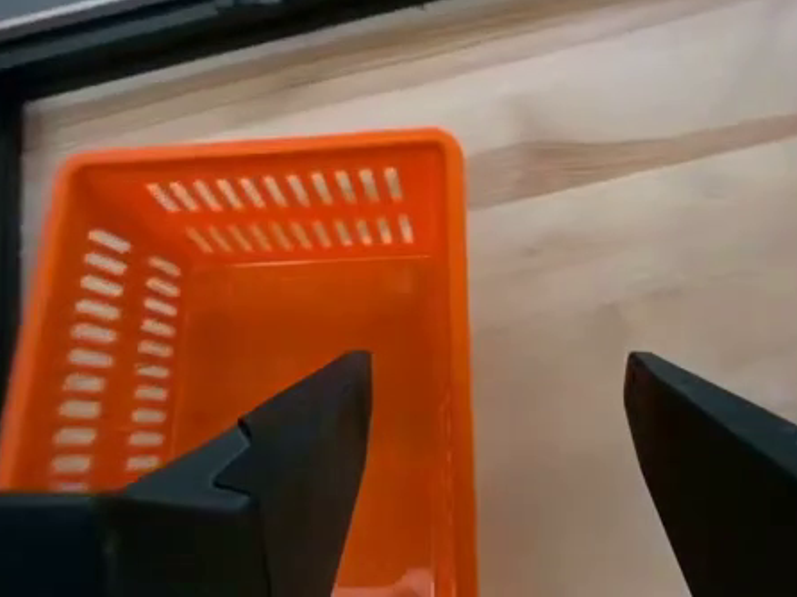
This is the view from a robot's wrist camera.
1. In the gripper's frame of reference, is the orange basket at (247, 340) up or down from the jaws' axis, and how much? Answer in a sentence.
In gripper coordinates, the vertical correction needed to align with the orange basket at (247, 340) is 1.3 inches down.
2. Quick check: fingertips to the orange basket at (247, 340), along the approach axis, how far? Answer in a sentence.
Ignoring sideways offset, the orange basket is ahead of the fingertips along the gripper's pointing direction by 3.3 inches.
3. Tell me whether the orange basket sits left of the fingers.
Yep
